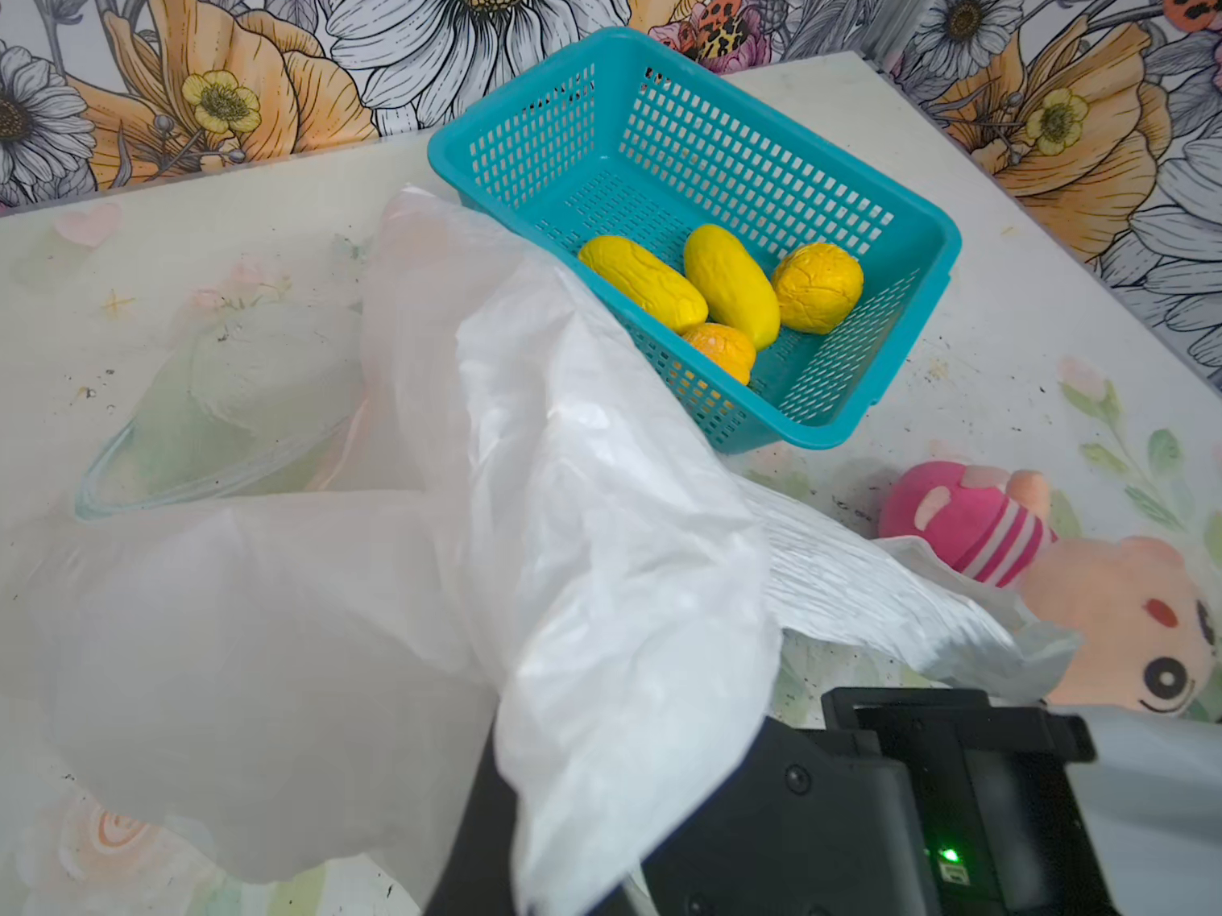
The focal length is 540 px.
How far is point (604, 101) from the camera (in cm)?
52.9
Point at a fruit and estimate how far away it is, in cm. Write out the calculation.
Pixel: (724, 273)
Edges: (696, 229), (769, 344)
Span in pixels = sqrt((769 - 696)^2 + (344 - 229)^2) = 136 px
True span: about 11.6 cm
Depth = focal length * true span / span in pixels = 540 * 11.6 / 136 = 46.1 cm
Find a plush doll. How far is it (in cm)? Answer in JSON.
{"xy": [1116, 591], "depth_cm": 32.1}
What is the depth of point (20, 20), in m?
0.406
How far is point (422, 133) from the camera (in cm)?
58.1
